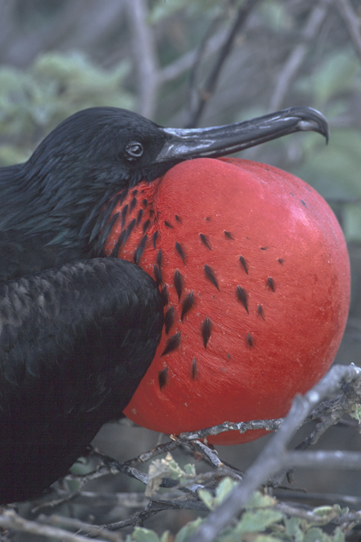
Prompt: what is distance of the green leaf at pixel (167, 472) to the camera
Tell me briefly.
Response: 24 inches or so.

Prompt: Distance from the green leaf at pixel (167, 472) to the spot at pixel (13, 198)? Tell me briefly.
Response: 11 inches or so.

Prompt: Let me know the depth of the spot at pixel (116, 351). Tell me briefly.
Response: About 28 inches from the camera.

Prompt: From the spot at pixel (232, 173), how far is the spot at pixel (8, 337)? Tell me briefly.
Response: About 8 inches, straight-line.

